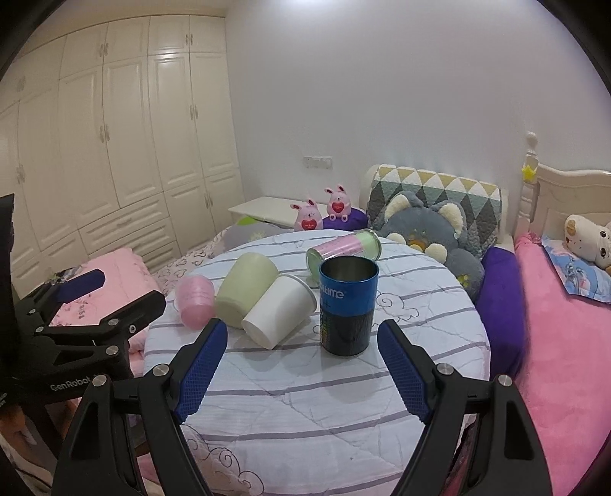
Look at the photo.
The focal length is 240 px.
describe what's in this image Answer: An open black gripper with blue pads faces a group of cup-like containers, one upright and the others lying on their sides, on a round cloth-covered surface in a bedroom with white wardrobes, plush toys and pink bedding.
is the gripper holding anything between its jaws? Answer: No, the jaws are open and not gripping anything.
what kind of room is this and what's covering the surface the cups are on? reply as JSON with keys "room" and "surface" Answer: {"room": "bedroom", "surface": "white cloth with dark stripes"}
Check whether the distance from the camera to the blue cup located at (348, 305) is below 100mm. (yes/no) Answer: No.
